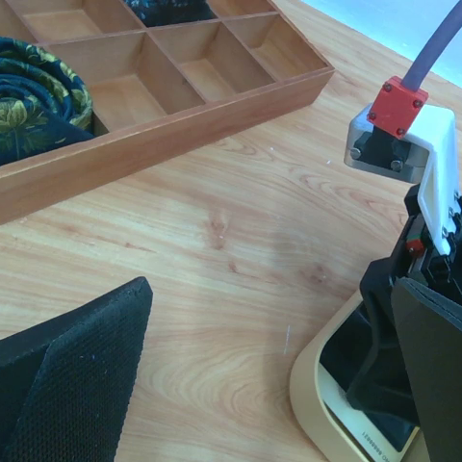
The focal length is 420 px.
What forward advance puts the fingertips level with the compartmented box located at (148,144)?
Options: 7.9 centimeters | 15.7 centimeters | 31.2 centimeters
15.7 centimeters
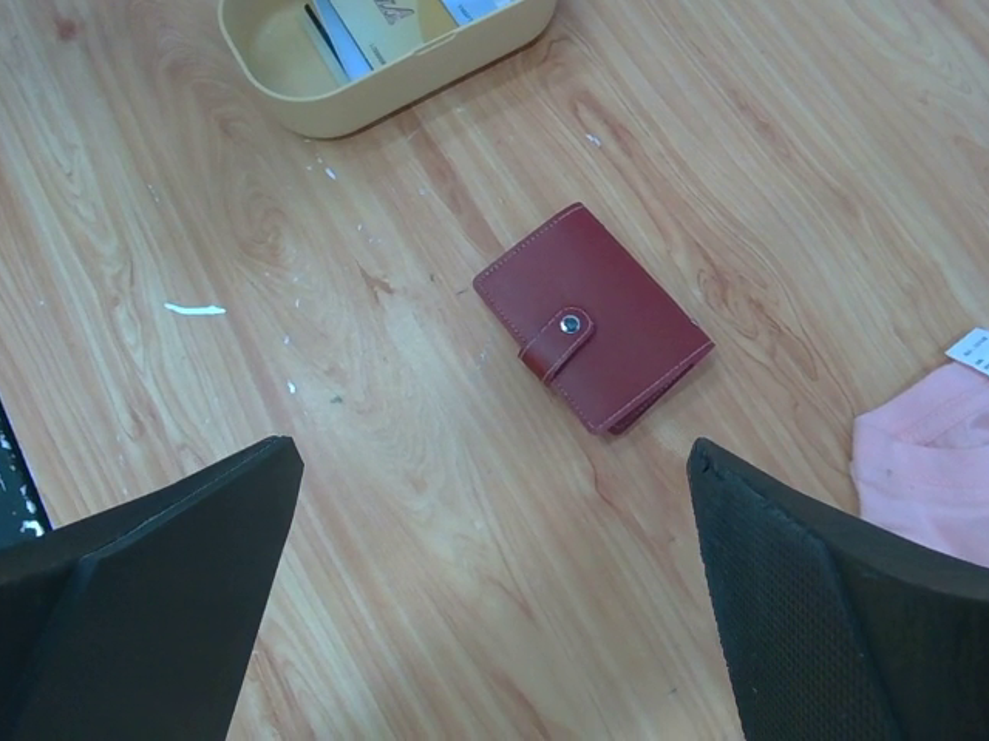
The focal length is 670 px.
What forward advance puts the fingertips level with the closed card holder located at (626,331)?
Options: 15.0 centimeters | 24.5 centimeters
15.0 centimeters
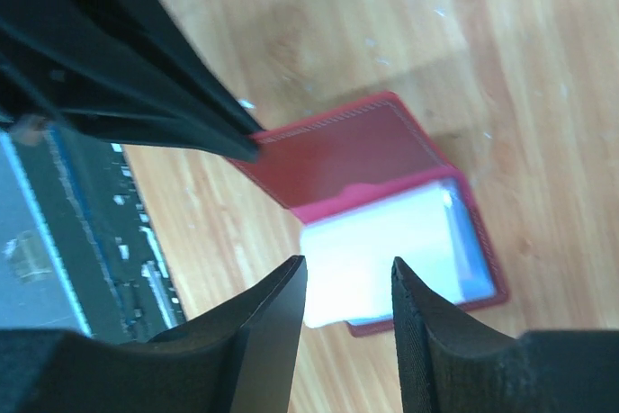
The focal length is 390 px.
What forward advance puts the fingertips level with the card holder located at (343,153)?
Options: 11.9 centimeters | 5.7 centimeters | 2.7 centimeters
5.7 centimeters
